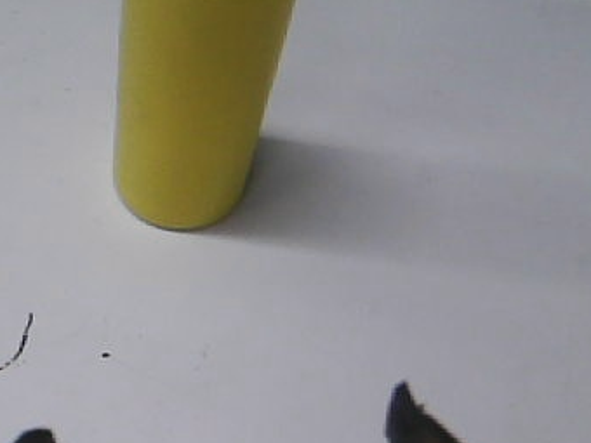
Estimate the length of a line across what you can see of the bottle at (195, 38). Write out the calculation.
Real size ~ 5.8 cm
Endpoints: (121, 32), (280, 45)
Size in pixels = sqrt((280 - 121)**2 + (45 - 32)**2) = 160 px
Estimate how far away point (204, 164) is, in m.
0.35
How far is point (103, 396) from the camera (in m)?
0.35
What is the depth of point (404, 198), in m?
0.42
